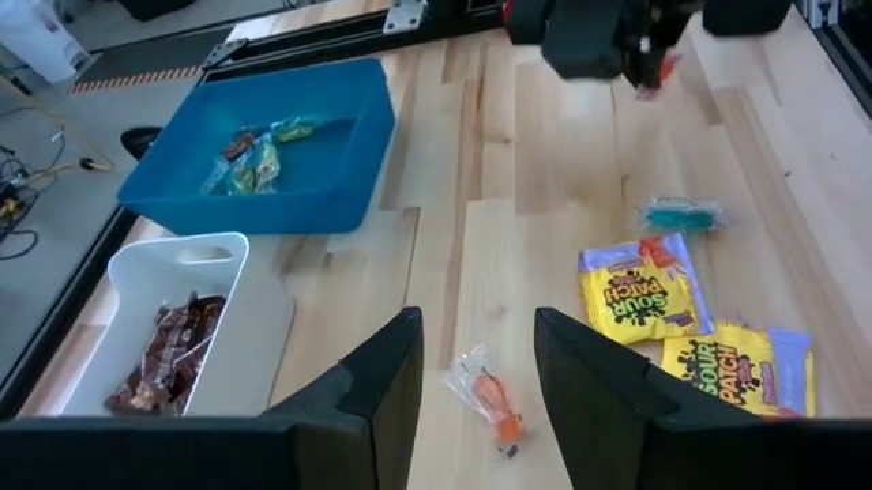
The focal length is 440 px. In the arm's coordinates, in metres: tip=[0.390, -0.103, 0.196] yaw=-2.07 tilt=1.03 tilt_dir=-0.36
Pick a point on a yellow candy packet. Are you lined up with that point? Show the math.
Yellow candy packet: pixel (636, 278)
Spot straight below the gripper: (534, 482)
Gap right in the picture ≈ 0.087 m
Gap up in the picture ≈ 0.120 m
Picture right, in the arm's axes = (cos(yaw), sin(yaw)) = (cos(-2.07), sin(-2.07)) = (-0.479, -0.878)
Picture up, in the arm's axes = (-sin(yaw), cos(yaw)) = (0.878, -0.479)
Move = gap right × picture right + gap up × picture up = 0.087 × (-0.479, -0.878) + 0.120 × (0.878, -0.479) = (0.064, -0.134) m
Target = tip + move = (0.390, -0.103) + (0.064, -0.134) = (0.454, -0.237) m
Distance to move = √(0.064² + (-0.134)²) = 0.148 m
Lined up (within 0.02 m)? 0.148 ≥ 0.02, so no
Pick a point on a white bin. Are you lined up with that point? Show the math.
White bin: pixel (165, 267)
Spot straight below the gripper: (534, 482)
Gap right in the picture ≈ -0.290 m
Gap up in the picture ≈ 0.169 m
Picture right, in the arm's axes = (cos(yaw), sin(yaw)) = (cos(-2.07), sin(-2.07)) = (-0.479, -0.878)
Picture up, in the arm's axes = (-sin(yaw), cos(yaw)) = (0.878, -0.479)
Move = gap right × picture right + gap up × picture up = -0.290 × (-0.479, -0.878) + 0.169 × (0.878, -0.479) = (0.287, 0.174) m
Target = tip + move = (0.390, -0.103) + (0.287, 0.174) = (0.677, 0.071) m
Distance to move = √(0.287² + 0.174²) = 0.336 m
Lined up (within 0.02 m)? 0.336 ≥ 0.02, so no
